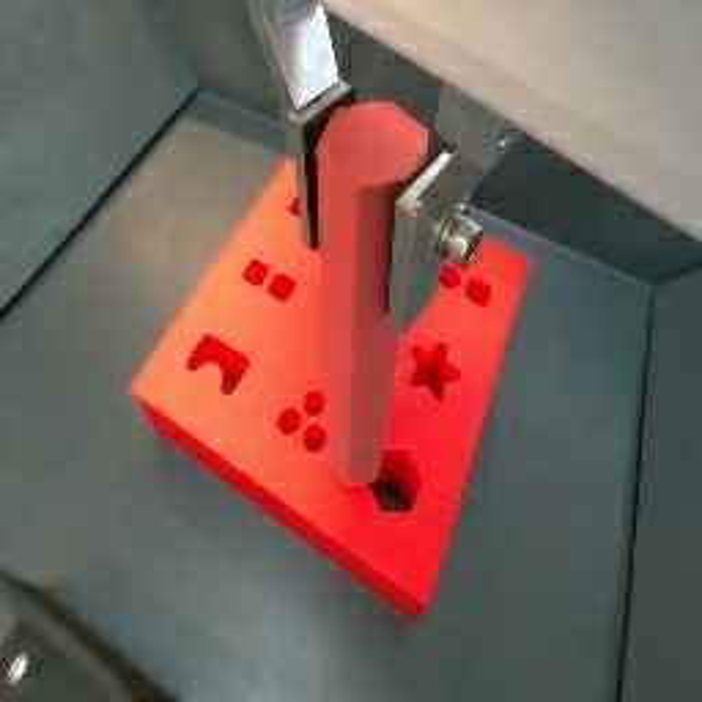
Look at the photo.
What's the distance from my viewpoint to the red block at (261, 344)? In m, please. 0.313 m
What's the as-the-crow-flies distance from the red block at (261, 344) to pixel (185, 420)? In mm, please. 66 mm
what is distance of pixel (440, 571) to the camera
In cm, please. 29.7 cm
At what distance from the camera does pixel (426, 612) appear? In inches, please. 11.3 in
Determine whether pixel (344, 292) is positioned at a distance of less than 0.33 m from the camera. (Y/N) Y
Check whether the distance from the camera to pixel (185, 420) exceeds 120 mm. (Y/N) Y
